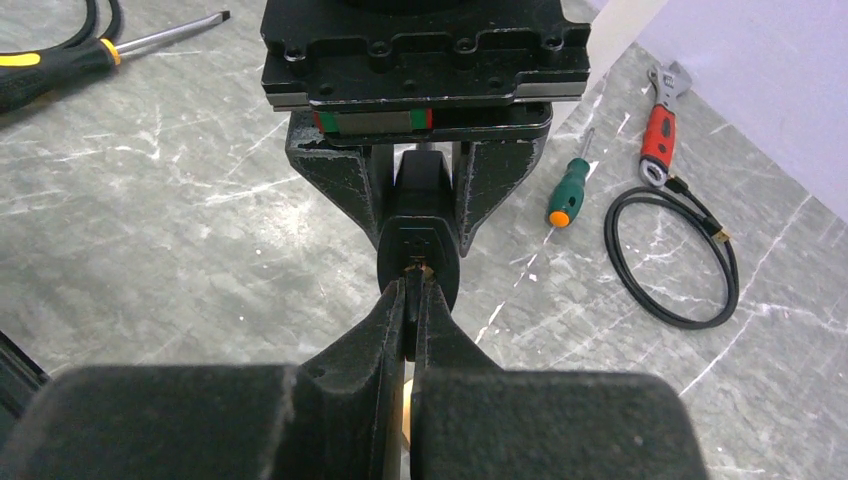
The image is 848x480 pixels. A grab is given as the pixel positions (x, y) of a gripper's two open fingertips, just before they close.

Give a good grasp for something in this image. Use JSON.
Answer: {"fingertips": [[531, 173], [593, 218]]}

